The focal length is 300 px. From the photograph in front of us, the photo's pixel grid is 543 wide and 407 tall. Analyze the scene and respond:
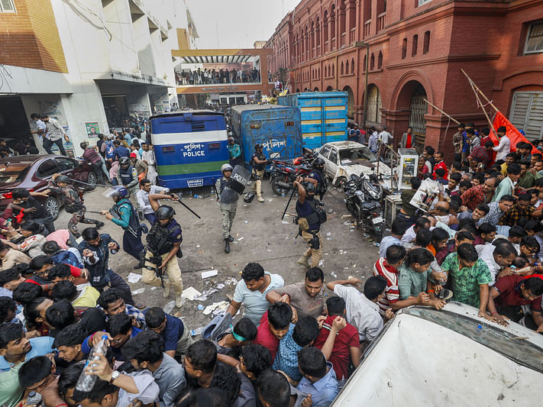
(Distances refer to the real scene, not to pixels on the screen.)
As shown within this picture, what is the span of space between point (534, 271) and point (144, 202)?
5.94 m

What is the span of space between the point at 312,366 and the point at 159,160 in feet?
27.1

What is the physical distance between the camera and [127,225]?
485cm

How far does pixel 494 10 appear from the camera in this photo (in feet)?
27.9

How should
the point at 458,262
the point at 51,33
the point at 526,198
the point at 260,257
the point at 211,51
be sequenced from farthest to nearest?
the point at 211,51, the point at 51,33, the point at 260,257, the point at 526,198, the point at 458,262

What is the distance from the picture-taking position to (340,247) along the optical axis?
622 cm

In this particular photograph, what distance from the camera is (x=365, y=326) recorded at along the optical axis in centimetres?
271

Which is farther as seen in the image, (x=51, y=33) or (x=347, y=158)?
(x=51, y=33)

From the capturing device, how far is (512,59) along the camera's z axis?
8.43 metres

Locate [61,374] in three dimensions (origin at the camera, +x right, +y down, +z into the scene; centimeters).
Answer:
(-141, 115, 205)

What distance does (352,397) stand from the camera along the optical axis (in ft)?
5.86

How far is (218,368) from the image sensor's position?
6.95 ft

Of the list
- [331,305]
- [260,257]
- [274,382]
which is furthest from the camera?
[260,257]

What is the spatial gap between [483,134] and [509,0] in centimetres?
391

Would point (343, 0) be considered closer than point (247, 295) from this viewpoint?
No

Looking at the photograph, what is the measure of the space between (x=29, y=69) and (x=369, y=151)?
11.9 m

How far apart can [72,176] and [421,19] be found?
12.3 m

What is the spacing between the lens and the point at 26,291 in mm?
2895

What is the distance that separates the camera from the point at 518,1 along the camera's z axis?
26.3ft

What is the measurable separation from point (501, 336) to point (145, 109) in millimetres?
26349

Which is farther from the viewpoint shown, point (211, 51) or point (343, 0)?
point (211, 51)

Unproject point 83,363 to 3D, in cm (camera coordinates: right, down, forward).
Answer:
(-135, 116, 219)

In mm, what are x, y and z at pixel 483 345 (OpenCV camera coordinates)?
(1476, 989, 2013)
